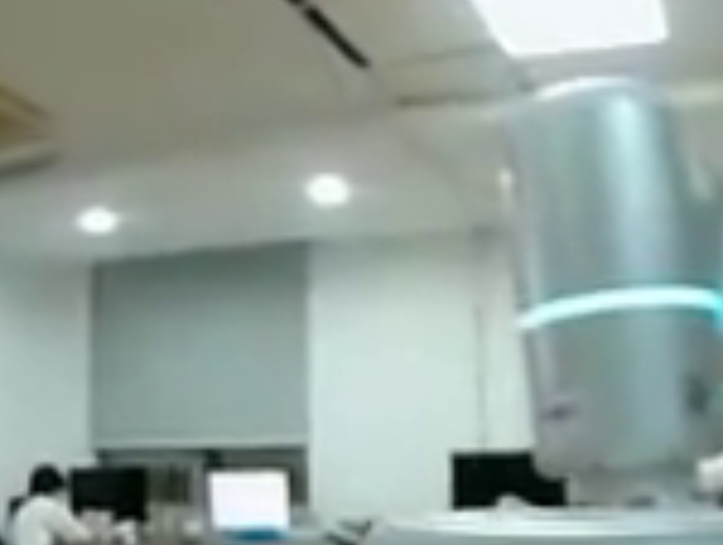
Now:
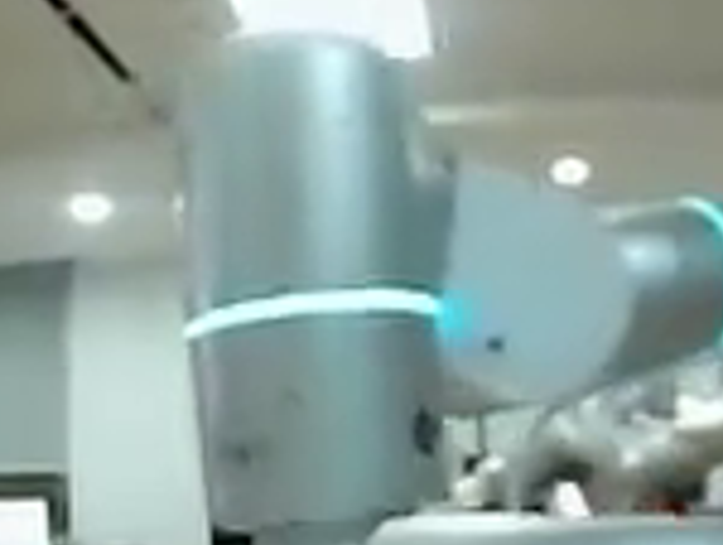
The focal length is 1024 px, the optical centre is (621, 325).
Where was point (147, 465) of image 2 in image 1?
[387, 437]
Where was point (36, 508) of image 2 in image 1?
[274, 480]
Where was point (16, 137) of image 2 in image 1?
[252, 125]
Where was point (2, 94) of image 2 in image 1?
[239, 85]
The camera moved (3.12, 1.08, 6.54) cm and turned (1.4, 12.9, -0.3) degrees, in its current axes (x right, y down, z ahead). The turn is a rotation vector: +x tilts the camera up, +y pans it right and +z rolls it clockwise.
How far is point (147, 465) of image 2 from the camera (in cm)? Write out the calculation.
Match in image 1: (387, 437)
Lens distortion: too large to triangulate
Depth: about 479.0 cm
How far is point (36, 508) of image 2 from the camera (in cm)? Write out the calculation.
Match in image 1: (274, 480)
Lens distortion: too large to triangulate
Depth: about 459.4 cm
